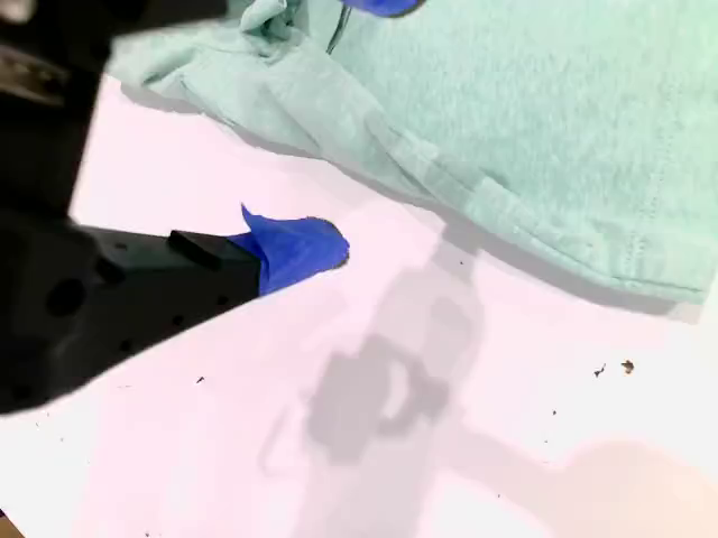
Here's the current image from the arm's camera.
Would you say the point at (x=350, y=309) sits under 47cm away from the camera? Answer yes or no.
yes

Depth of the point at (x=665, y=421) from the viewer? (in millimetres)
142mm.

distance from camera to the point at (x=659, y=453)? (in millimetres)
Looks like 141mm.

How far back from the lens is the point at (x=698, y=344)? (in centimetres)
14.2cm or so.

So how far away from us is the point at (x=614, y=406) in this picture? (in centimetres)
Around 14.9cm.

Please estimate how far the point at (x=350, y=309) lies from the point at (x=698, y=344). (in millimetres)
My estimate is 121mm.

